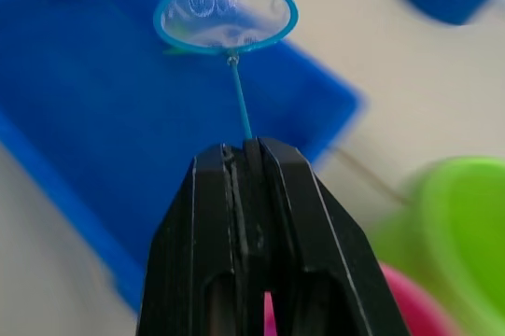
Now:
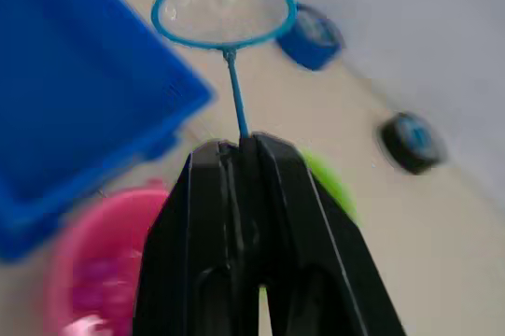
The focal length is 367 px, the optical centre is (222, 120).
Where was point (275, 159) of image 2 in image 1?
on the gripper
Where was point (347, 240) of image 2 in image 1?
on the gripper
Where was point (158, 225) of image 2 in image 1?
on the gripper
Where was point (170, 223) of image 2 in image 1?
on the gripper
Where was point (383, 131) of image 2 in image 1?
out of view
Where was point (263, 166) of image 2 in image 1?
on the gripper
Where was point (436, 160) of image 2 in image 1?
out of view
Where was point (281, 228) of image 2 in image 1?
on the gripper
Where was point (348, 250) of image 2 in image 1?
on the gripper
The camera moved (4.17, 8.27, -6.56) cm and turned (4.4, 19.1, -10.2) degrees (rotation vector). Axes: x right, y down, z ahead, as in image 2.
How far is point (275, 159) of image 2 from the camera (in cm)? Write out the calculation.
In image 1: it moves with the camera, so can't triangulate
Estimated depth ≈ 7.3 cm
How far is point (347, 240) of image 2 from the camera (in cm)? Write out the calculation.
In image 1: it moves with the camera, so can't triangulate
Estimated depth ≈ 6.1 cm
